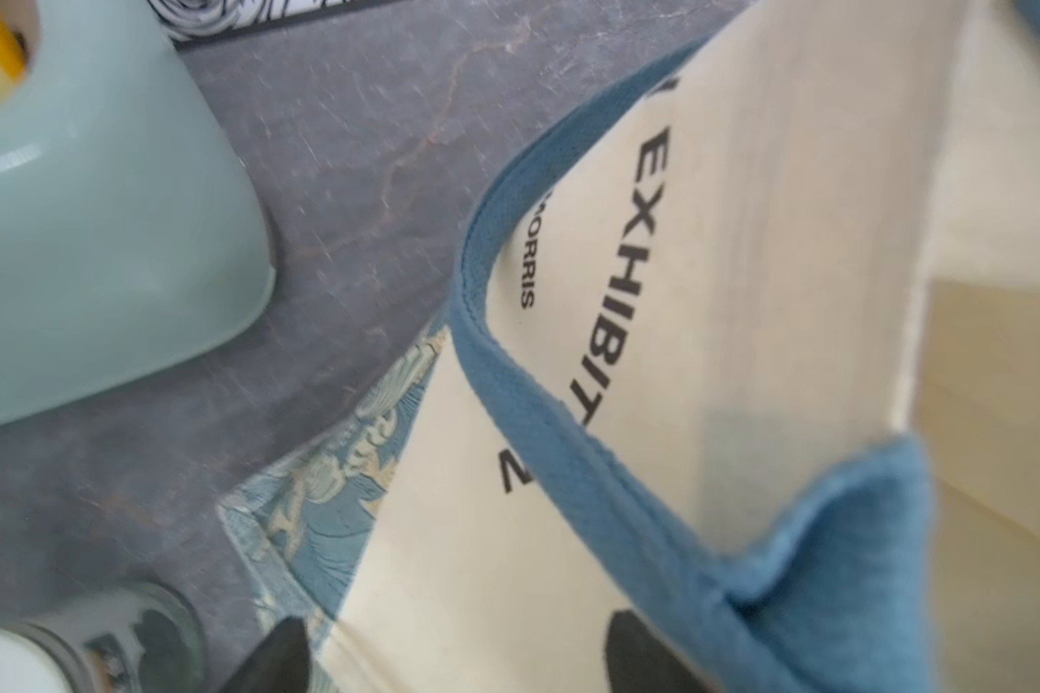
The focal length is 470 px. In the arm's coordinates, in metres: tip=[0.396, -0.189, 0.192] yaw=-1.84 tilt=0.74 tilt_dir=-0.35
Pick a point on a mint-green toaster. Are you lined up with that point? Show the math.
Mint-green toaster: pixel (30, 251)
Spot straight below the gripper: (430, 553)
Error right in the picture ≈ -0.150 m
Error up in the picture ≈ 0.109 m
Picture right, in the arm's axes = (cos(yaw), sin(yaw)) = (cos(-1.84), sin(-1.84)) = (-0.266, -0.964)
Picture up, in the arm's axes = (-sin(yaw), cos(yaw)) = (0.964, -0.266)
Move = error right × picture right + error up × picture up = -0.150 × (-0.266, -0.964) + 0.109 × (0.964, -0.266) = (0.145, 0.116) m
Target = tip + move = (0.396, -0.189) + (0.145, 0.116) = (0.541, -0.073) m
Length of the move = √(0.145² + 0.116²) = 0.186 m
Lined up (within 0.02 m)? 0.186 ≥ 0.02, so no
